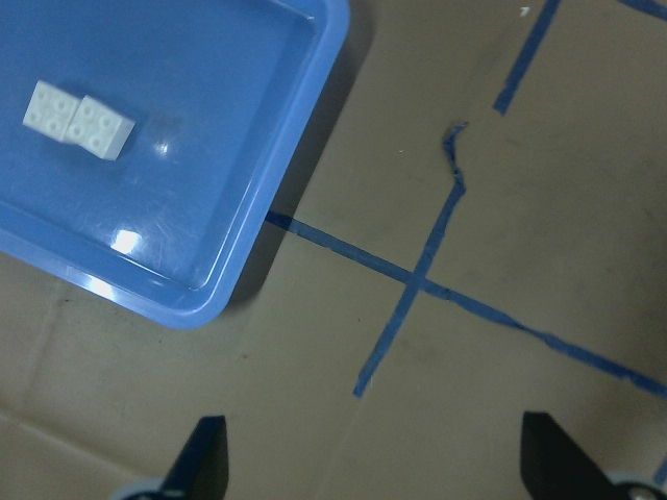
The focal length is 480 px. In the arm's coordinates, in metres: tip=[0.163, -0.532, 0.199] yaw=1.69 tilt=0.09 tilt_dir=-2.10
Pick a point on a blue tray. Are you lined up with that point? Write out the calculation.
Blue tray: pixel (219, 78)
Spot straight below the gripper: (372, 315)
Gap right in the picture ≈ -0.108 m
Gap up in the picture ≈ 0.177 m
Picture right, in the arm's axes = (cos(yaw), sin(yaw)) = (cos(1.69), sin(1.69)) = (-0.119, 0.993)
Picture up, in the arm's axes = (-sin(yaw), cos(yaw)) = (-0.993, -0.119)
Move = gap right × picture right + gap up × picture up = -0.108 × (-0.119, 0.993) + 0.177 × (-0.993, -0.119) = (-0.163, -0.128) m
Goal = tip + move = (0.163, -0.532) + (-0.163, -0.128) = (0.000, -0.660) m
Distance to move = √((-0.163)² + (-0.128)²) = 0.207 m
Lined up (within 0.02 m)? 0.207 ≥ 0.02, so no
